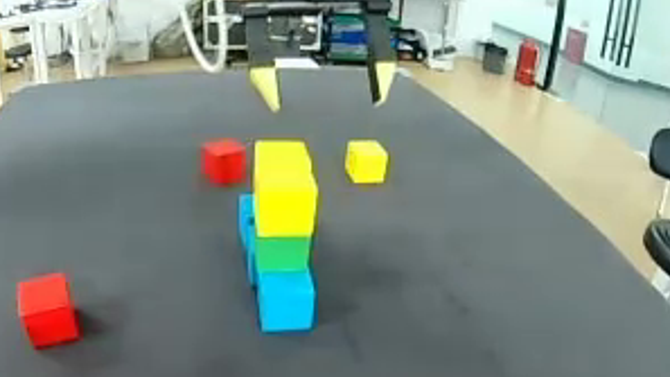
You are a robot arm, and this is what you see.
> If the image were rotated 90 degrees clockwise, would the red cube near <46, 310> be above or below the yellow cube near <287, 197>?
Above.
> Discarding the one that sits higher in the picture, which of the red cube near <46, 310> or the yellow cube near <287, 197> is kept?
The red cube.
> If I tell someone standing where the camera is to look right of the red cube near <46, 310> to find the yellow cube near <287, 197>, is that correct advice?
Yes.
